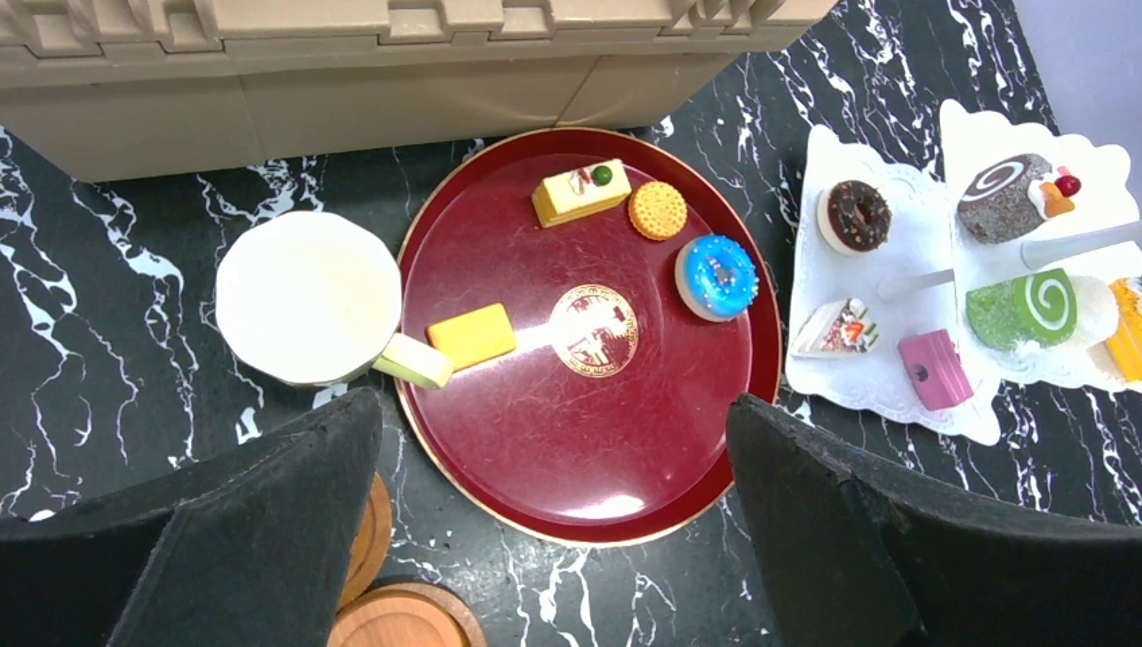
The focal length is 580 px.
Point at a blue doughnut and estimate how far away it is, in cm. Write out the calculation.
Location: (715, 272)
Edge pixels: (694, 240), (737, 312)
Size in the image = √((737 - 694)² + (312 - 240)²) = 84 px
Actual size ≈ 6.5 cm
Depth = focal length · actual size / size in the image = 580 · 6.5 / 84 = 44.9 cm
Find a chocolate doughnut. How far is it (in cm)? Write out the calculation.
Location: (854, 214)
Edge pixels: (832, 190), (875, 247)
Size in the image = √((875 - 832)² + (247 - 190)²) = 71 px
Actual size ≈ 6.2 cm
Depth = focal length · actual size / size in the image = 580 · 6.2 / 71 = 50.6 cm
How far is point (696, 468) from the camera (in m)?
0.44
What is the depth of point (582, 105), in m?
0.41
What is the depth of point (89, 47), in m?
0.20
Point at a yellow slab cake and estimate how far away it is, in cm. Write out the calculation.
Location: (589, 189)
Edge pixels: (535, 206), (626, 178)
Size in the image = √((626 - 535)² + (206 - 178)²) = 95 px
Actual size ≈ 7.0 cm
Depth = focal length · actual size / size in the image = 580 · 7.0 / 95 = 42.7 cm
